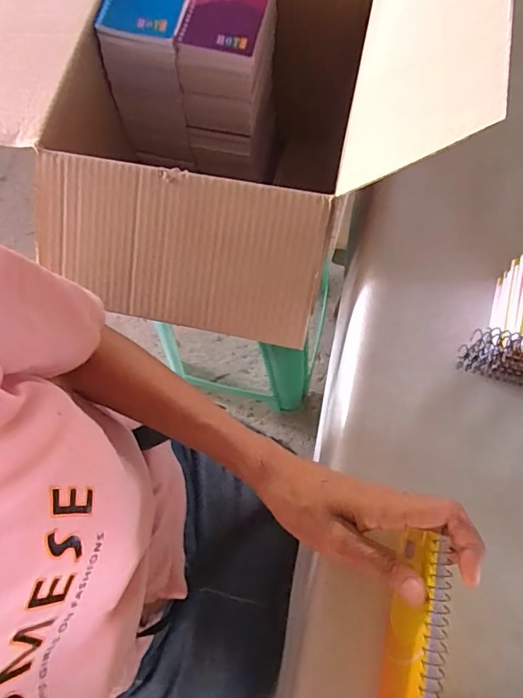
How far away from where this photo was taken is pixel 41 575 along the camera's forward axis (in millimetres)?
227

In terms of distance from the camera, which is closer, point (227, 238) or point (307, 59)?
point (227, 238)

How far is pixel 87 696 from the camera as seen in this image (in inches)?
10.79

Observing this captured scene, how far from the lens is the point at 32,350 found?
0.269 metres

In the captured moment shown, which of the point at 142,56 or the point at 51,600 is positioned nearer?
the point at 51,600

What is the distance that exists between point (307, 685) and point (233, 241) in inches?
13.83

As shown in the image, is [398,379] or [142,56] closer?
[398,379]

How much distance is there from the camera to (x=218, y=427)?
1.115 ft

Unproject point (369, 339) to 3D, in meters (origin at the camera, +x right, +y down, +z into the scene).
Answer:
(0.094, -0.010, 0.396)

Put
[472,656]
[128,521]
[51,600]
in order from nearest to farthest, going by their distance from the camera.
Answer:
[51,600] < [128,521] < [472,656]

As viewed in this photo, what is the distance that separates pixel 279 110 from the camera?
618mm

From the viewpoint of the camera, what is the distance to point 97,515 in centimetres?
26.0

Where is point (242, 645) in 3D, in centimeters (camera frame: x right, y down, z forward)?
(-2.1, 32.5, 51.6)

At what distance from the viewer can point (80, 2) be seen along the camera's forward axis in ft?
1.487

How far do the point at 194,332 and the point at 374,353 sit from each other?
0.852 meters

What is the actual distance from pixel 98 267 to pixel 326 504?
0.303 meters

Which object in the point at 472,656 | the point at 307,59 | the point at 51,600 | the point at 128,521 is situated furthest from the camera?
the point at 307,59

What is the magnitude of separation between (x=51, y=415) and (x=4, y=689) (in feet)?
0.434

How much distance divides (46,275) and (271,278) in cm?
19.2

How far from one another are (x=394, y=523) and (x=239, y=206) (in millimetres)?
277

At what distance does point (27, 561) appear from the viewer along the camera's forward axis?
0.221 metres

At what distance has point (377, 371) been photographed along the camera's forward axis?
1.269 feet

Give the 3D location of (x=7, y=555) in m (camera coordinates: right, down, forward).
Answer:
(-0.116, 0.093, 0.212)
